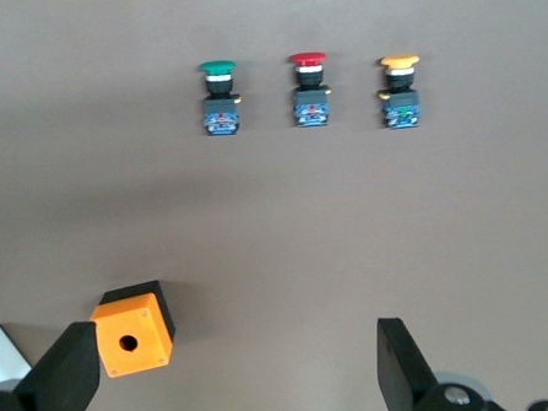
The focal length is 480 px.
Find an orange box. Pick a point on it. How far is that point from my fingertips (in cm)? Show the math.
Where the fingertips would meet: at (237, 328), depth ~ 16.4 cm
Orange box: at (136, 330), depth ~ 53.2 cm
Ahead = object depth - fingertip depth = 53.2 - 16.4 = 36.8 cm
Right of the fingertips ~ -13.8 cm
Down from the fingertips ~ 13.7 cm
Total distance = sqrt(ahead**2 + right**2 + down**2) = sqrt(36.8**2 + (-13.8)**2 + 13.7**2) = 41.6 cm
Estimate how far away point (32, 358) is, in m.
0.61
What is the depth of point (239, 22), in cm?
51.0
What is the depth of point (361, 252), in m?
0.58
